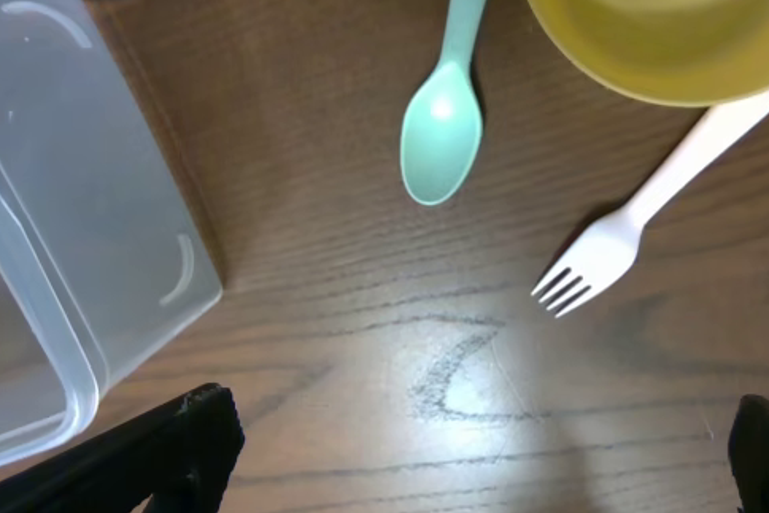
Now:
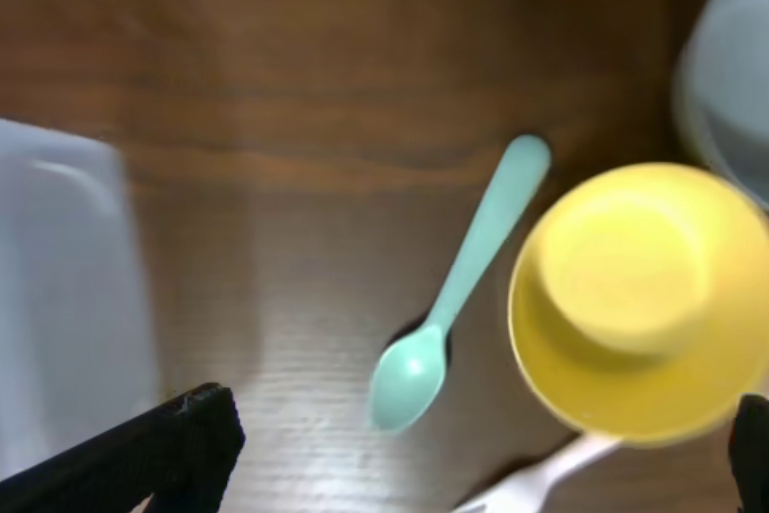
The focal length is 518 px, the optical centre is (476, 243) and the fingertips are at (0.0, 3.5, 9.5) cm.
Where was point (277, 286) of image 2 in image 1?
[276, 74]
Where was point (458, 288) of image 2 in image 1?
[466, 11]
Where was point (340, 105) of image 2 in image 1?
out of view
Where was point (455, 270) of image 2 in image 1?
out of view
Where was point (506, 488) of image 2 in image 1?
[588, 241]
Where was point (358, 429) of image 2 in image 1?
[403, 220]
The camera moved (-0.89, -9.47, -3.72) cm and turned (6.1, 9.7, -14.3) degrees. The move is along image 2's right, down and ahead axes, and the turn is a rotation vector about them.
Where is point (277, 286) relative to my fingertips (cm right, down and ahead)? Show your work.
In image 1: (276, 74)
Lens distortion: small
With the camera's turn undone = (276, 74) rotated by (-6.1, -9.7, 14.3) degrees = (222, 66)
Parallax in y = 66 - 286 = -220 px
Pixels from centre = 66 - 243 = -177 px
Depth = (focal length * move down - pixels from centre * move ahead) / parallax = (518 * (-9.47) - (-177) * (-3.72)) / (-220) = (-4905.46 - 658.44) / (-220) = -5563.9 / (-220) = 25.3 cm
Right of the camera = (x - centre x) * depth / focal length = (277 - 476) * 25.3 / 518 = -9.7 cm
Down from the camera = (y - centre y) * depth / focal length = (286 - 243) * 25.3 / 518 = 2.1 cm
Offset = (right, down, depth) - fingertips = (-9.7, 2.1, 25.3) - (0.0, 3.5, 9.5) = (-9.7, -1.4, 15.8) cm
If I closed now, would that point be between the fingertips? no
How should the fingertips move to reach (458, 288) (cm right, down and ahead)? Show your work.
In image 1: (466, 11)
Lens distortion: small
With the camera's turn undone = (466, 11) rotated by (-6.1, -9.7, 14.3) degrees = (430, 66)
Parallax in y = 66 - 288 = -222 px
Pixels from centre = 66 - 243 = -177 px
Depth = (focal length * move down - pixels from centre * move ahead) / parallax = (518 * (-9.47) - (-177) * (-3.72)) / (-222) = (-4905.46 - 658.44) / (-222) = -5563.9 / (-222) = 25.1 cm
Right of the camera = (x - centre x) * depth / focal length = (458 - 476) * 25.1 / 518 = -0.9 cm
Down from the camera = (y - centre y) * depth / focal length = (288 - 243) * 25.1 / 518 = 2.2 cm
Offset = (right, down, depth) - fingertips = (-0.9, 2.2, 25.1) - (0.0, 3.5, 9.5) = (-0.9, -1.3, 15.6) cm
If I closed now, would that point be between the fingertips? no
